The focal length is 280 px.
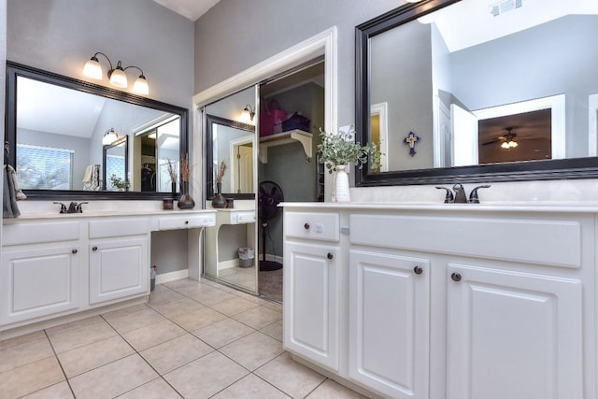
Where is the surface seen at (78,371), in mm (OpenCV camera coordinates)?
(-1191, 927, 1490)

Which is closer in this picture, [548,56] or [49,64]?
[548,56]

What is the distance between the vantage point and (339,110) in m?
1.93

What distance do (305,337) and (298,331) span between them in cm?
5

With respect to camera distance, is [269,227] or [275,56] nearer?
[275,56]

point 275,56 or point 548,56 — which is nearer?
point 548,56

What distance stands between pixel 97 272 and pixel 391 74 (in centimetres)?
259

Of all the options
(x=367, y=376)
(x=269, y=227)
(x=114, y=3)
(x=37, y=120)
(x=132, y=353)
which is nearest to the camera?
(x=367, y=376)

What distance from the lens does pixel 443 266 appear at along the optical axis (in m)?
1.04

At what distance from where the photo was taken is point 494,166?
1337 mm

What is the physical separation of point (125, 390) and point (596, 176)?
230 centimetres

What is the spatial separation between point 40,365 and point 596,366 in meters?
2.46

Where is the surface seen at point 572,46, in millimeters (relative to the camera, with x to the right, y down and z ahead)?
(1190, -667, 1204)

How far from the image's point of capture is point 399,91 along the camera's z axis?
1.69 m

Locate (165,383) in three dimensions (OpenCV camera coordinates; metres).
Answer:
(-0.67, 0.93, 1.39)

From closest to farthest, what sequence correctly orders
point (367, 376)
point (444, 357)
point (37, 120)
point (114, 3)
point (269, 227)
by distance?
1. point (444, 357)
2. point (367, 376)
3. point (37, 120)
4. point (114, 3)
5. point (269, 227)

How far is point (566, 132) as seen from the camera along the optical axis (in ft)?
3.88

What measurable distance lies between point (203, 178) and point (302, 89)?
1.86 metres

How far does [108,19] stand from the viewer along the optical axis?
2.67 metres

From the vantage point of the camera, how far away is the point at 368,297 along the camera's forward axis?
1218 mm

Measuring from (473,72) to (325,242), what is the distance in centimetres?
117

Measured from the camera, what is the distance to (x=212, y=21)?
307 centimetres

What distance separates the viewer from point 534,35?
1.28m
